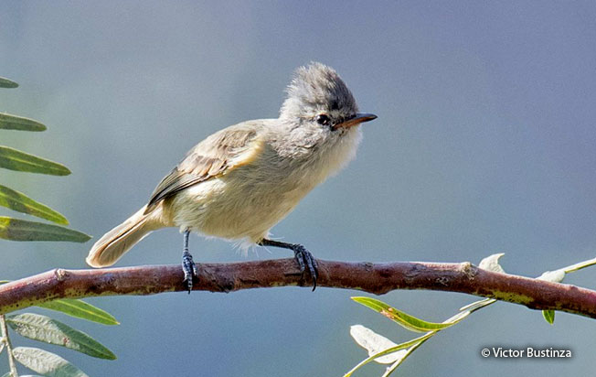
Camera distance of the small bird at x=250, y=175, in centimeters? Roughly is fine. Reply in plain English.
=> In camera coordinates, the small bird at x=250, y=175 has a depth of 30 cm.
